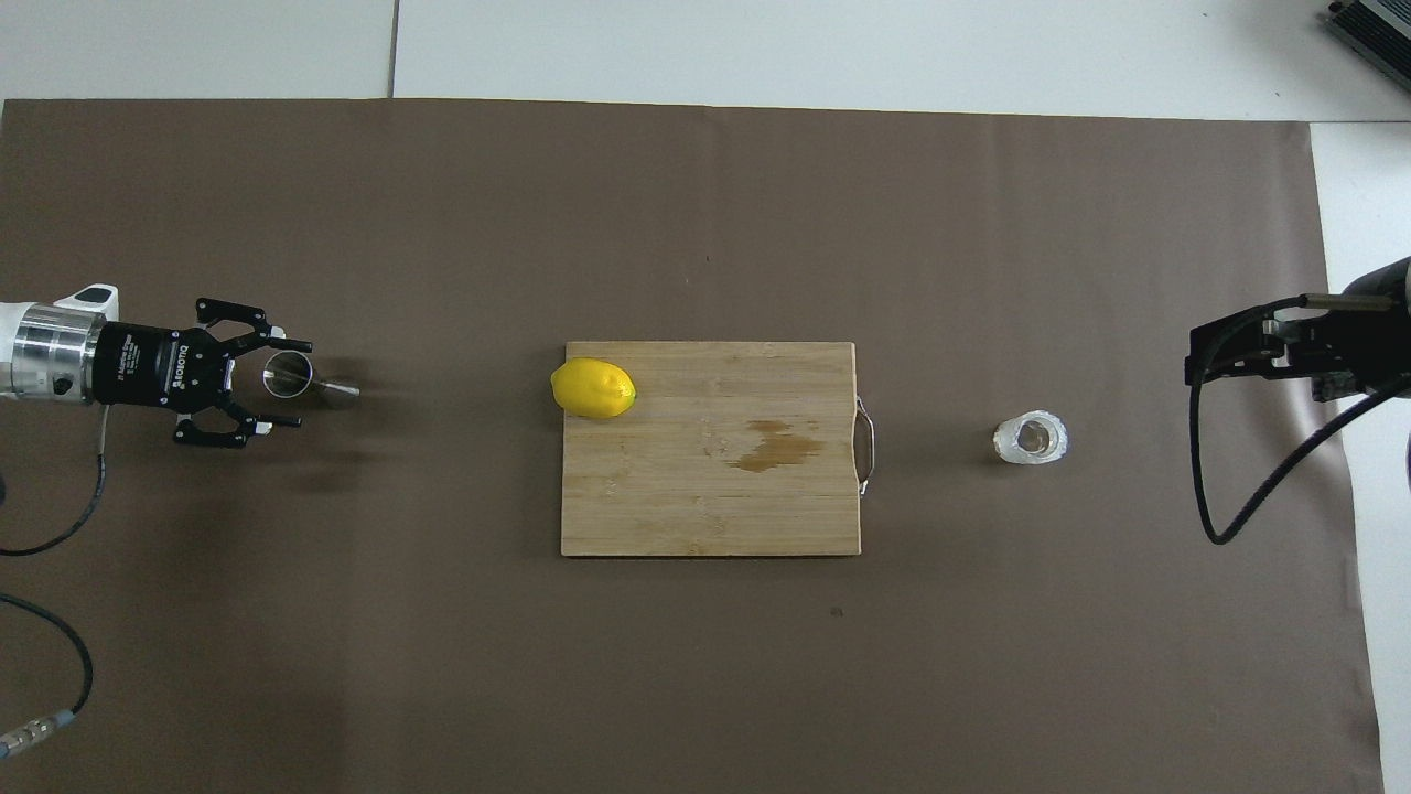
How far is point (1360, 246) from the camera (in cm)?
91.8
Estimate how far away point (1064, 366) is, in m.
0.89
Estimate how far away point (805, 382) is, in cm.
86.4
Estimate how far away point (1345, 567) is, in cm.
85.7
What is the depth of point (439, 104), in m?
0.93
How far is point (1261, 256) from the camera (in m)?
0.91
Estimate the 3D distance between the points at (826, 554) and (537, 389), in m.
0.38
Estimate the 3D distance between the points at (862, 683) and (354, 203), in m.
0.81
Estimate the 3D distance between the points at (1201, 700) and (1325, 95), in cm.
75.4
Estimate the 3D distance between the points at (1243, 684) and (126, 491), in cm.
127.8
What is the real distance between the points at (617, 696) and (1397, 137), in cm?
115.7
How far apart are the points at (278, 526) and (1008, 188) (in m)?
0.94
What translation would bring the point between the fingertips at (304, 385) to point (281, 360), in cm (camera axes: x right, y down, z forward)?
-2.6, -2.6, 0.4
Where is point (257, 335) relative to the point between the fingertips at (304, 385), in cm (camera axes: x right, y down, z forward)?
-3.4, -4.9, -2.4
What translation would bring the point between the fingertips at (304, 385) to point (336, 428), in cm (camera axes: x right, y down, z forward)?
-0.8, 4.8, 8.5
